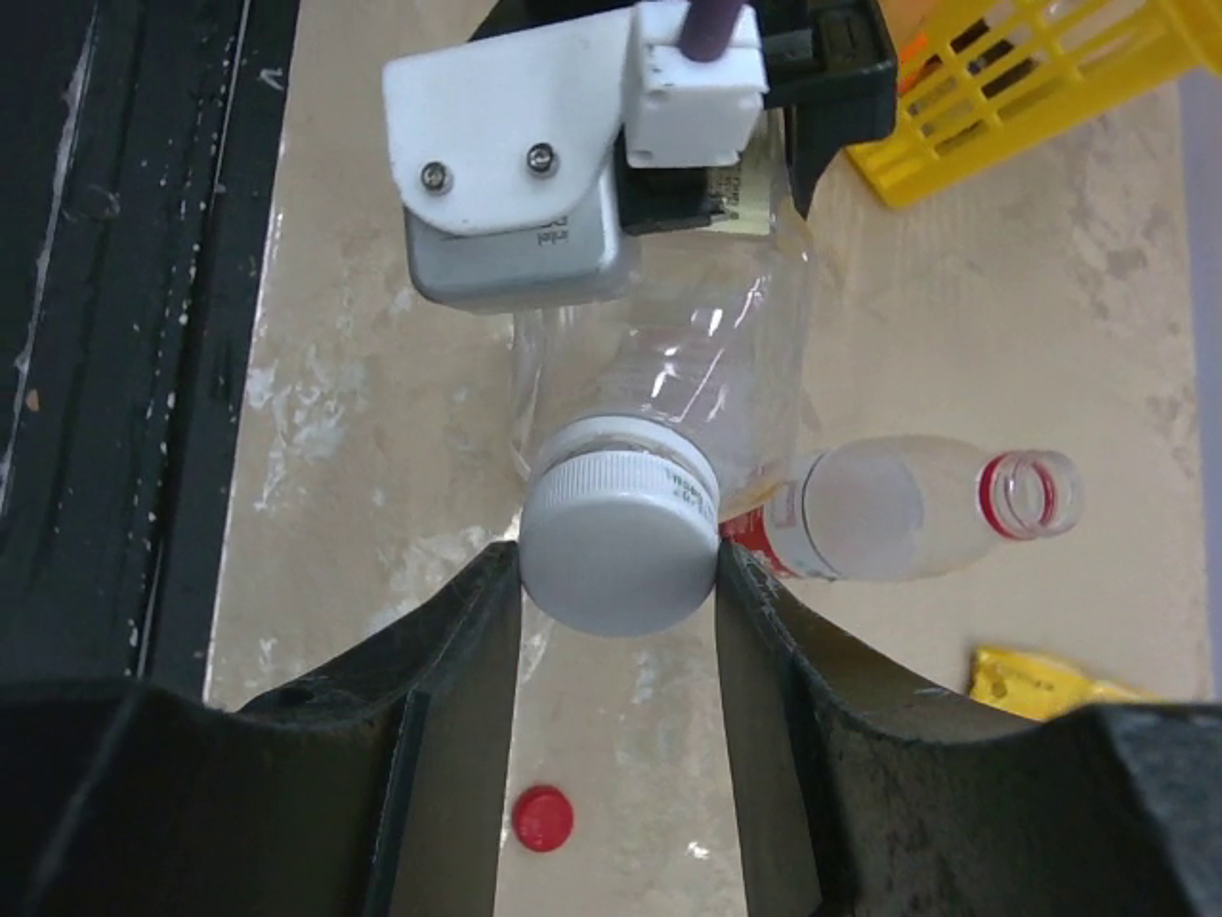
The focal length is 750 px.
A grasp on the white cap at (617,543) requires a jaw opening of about 3.6 cm.
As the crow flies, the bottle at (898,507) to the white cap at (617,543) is 17.7 cm.
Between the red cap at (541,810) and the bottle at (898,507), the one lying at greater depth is the red cap.
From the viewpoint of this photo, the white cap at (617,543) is 13.8 cm away.
